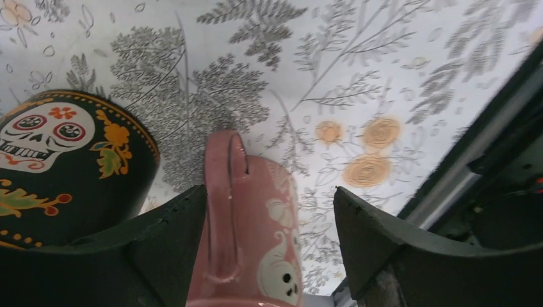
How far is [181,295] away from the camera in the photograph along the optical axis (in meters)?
0.110

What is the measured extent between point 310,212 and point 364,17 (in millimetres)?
181

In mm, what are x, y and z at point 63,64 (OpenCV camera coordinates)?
(-134, -59, 175)

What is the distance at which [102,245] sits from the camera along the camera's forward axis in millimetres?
68

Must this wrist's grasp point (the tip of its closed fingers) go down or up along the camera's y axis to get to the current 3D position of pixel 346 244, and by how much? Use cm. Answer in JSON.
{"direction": "down", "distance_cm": 2.0}

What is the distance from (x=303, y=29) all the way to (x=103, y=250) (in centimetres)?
14.7

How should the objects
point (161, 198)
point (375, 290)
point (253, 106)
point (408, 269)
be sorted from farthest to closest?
point (161, 198)
point (253, 106)
point (375, 290)
point (408, 269)

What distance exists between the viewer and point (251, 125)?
0.204 meters

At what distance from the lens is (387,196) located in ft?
0.837

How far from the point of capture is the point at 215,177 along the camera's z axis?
0.520ft

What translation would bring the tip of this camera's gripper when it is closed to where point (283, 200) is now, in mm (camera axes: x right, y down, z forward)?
(10, 14, 55)

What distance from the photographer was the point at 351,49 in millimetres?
165

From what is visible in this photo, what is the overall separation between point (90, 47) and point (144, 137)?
6.6 cm

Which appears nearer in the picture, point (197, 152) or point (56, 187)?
point (56, 187)

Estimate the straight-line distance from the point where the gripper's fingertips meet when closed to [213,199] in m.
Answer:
0.032

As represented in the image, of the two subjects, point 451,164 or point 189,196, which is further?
point 451,164

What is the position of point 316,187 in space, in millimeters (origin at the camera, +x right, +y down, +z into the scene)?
(39, 28, 249)

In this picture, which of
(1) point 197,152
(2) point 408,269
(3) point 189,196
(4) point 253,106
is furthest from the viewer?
(1) point 197,152

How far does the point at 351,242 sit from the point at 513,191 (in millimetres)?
204

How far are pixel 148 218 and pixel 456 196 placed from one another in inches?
10.57

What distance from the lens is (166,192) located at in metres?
0.257

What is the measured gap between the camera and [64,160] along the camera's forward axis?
147mm

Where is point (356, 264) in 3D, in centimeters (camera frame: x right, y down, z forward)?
(3.3, 4.3, 10.8)

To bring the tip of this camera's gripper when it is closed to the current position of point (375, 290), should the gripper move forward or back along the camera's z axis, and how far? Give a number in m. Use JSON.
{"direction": "back", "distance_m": 0.061}

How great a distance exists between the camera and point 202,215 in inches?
5.51

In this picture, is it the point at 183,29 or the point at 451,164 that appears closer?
the point at 183,29

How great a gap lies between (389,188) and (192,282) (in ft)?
0.602
